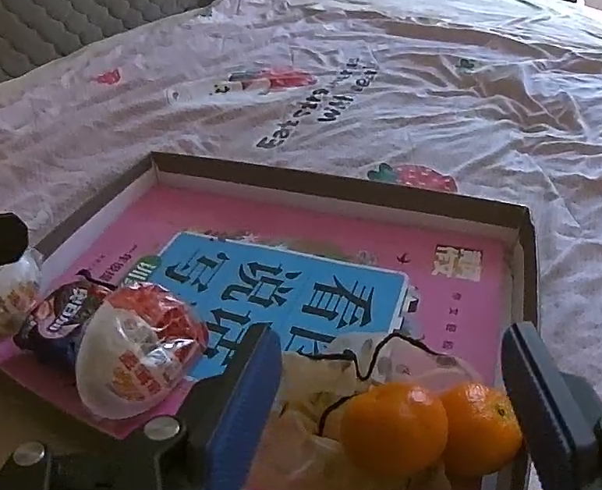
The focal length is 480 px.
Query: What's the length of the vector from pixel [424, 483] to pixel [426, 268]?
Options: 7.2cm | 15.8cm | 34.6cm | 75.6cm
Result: 15.8cm
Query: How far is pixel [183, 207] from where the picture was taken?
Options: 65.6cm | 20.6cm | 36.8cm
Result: 36.8cm
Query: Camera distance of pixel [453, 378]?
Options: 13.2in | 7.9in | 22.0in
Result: 7.9in
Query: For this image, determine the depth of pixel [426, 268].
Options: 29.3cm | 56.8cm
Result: 29.3cm
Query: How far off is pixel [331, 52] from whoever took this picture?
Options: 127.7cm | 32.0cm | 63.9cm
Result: 63.9cm
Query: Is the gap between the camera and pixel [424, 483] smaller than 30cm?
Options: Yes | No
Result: Yes
